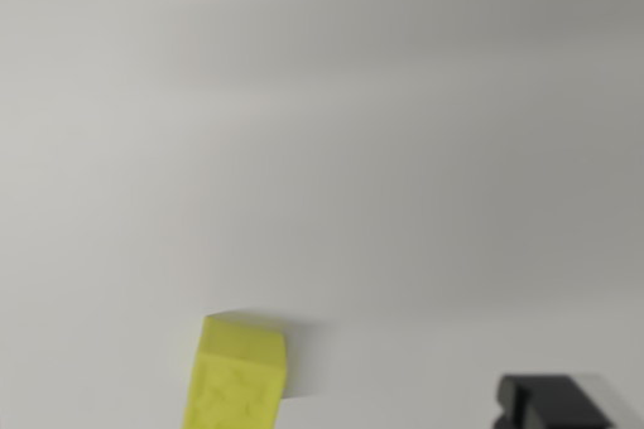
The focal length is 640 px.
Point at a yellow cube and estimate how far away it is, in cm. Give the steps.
Position in the image: (238, 384)
Edges: (191, 373), (281, 391)
Apparent size = sqrt((281 - 191)**2 + (391 - 373)**2) = 92 px
Actual size ~ 5.6 cm
Depth = focal length * actual size / apparent size = 640 * 5.6 / 92 = 39.0 cm
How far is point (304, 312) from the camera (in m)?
0.421
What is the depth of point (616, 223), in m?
0.404
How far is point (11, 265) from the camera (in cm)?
41.4
